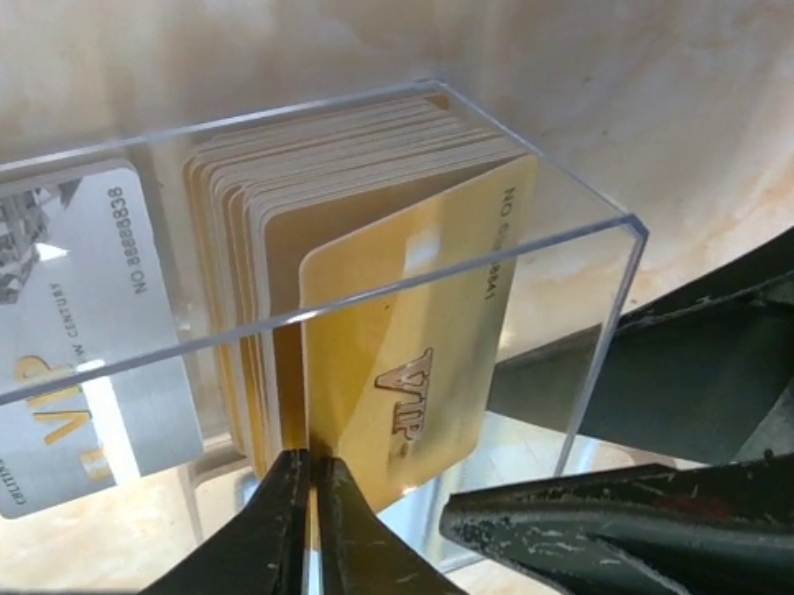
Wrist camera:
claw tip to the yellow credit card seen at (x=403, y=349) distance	0.03 m
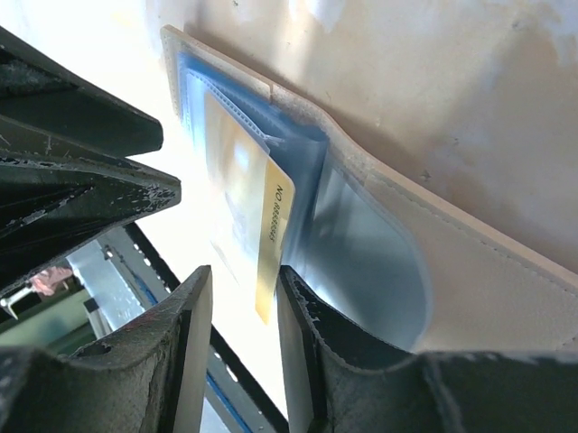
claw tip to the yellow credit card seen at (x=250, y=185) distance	0.04 m
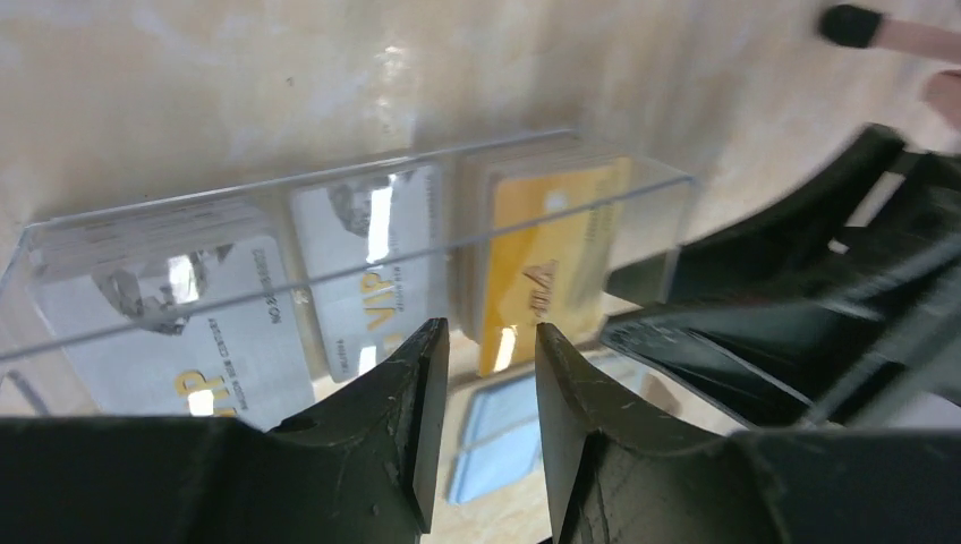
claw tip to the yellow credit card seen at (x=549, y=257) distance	0.05 m
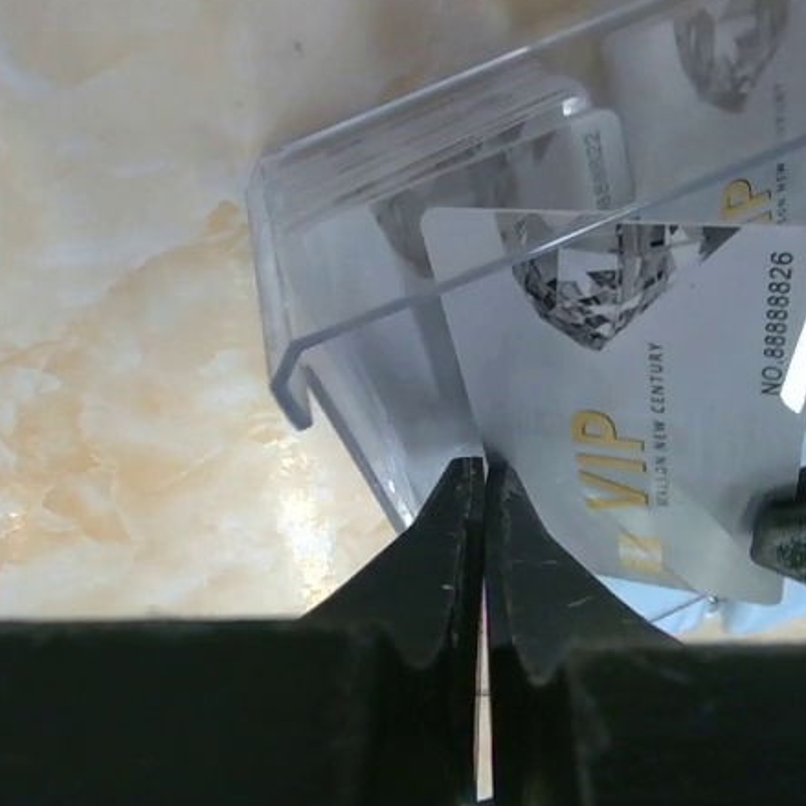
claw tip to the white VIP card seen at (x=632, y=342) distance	0.05 m
